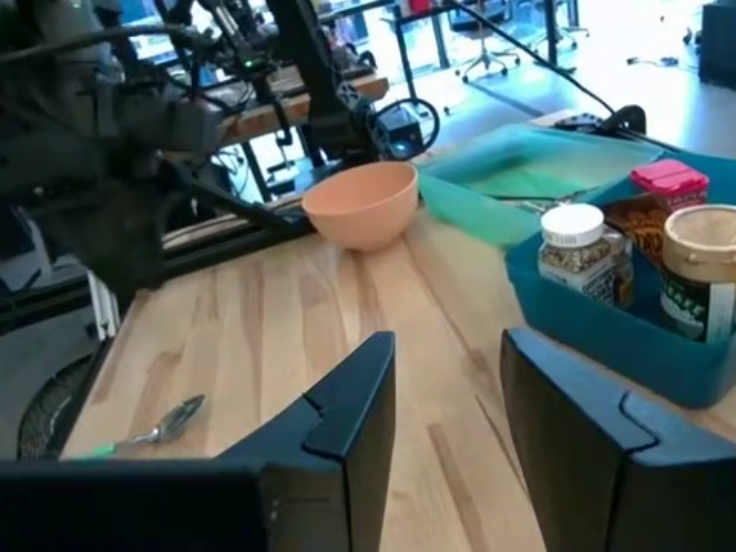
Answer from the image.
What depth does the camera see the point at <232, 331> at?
56.8 cm
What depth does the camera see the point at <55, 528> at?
3.7 cm
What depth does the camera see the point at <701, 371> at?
29.3 cm
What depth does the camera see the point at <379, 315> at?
51.6 cm
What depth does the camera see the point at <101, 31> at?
32.9 cm
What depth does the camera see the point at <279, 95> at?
178.8 cm
